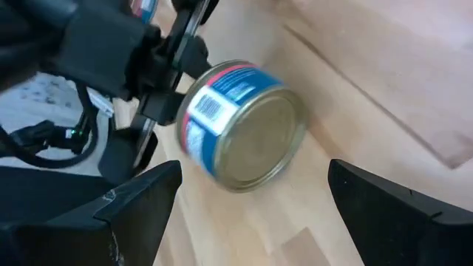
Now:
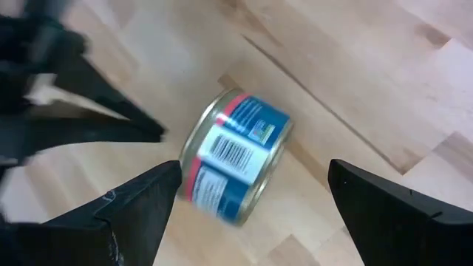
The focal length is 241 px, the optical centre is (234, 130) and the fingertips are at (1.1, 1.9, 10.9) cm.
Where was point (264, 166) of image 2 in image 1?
[232, 119]
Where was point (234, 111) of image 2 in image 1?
[225, 75]
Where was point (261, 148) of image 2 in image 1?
[232, 104]
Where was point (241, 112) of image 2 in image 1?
[230, 76]
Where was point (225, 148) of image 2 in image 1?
[206, 104]
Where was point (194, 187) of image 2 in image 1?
[186, 141]
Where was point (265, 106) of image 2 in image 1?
[258, 73]
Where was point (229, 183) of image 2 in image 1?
[205, 136]
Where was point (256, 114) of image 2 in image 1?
[243, 77]
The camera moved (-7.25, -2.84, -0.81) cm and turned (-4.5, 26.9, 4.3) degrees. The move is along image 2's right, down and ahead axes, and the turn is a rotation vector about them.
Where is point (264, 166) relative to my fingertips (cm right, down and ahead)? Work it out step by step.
Match in image 1: (232, 119)
Lens distortion: small
Without the rotation = (232, 119) rotated by (4.5, -26.9, -4.3) degrees = (107, 102)
Disparity in x = 107 - 264 = -157 px
Pixels from centre = 107 - 234 = -127 px
Depth = (focal length * move right - pixels from centre * move ahead) / disparity = (241 * (-7.25) - (-127) * (-0.81)) / (-157) = (-1747.25 - 102.87) / (-157) = -1850.12 / (-157) = 11.8 cm
Right of the camera = (x - centre x) * depth / focal length = (264 - 234) * 11.8 / 241 = 1.5 cm
Down from the camera = (y - centre y) * depth / focal length = (166 - 130) * 11.8 / 241 = 1.8 cm
Offset = (right, down, depth) - fingertips = (1.5, 1.8, 11.8) - (1.1, 1.9, 10.9) = (0.4, -0.1, 0.9) cm
Between the fingers? maybe
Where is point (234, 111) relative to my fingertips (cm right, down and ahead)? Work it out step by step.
Match in image 1: (225, 75)
Lens distortion: small
Without the rotation = (225, 75) rotated by (4.5, -26.9, -4.3) degrees = (92, 50)
Disparity in x = 92 - 234 = -142 px
Pixels from centre = 92 - 234 = -142 px
Depth = (focal length * move right - pixels from centre * move ahead) / disparity = (241 * (-7.25) - (-142) * (-0.81)) / (-142) = (-1747.25 - 115.02) / (-142) = -1862.27 / (-142) = 13.1 cm
Right of the camera = (x - centre x) * depth / focal length = (234 - 234) * 13.1 / 241 = 0.0 cm
Down from the camera = (y - centre y) * depth / focal length = (111 - 130) * 13.1 / 241 = -1.0 cm
Offset = (right, down, depth) - fingertips = (0.0, -1.0, 13.1) - (1.1, 1.9, 10.9) = (-1.1, -2.9, 2.2) cm
Between the fingers? no
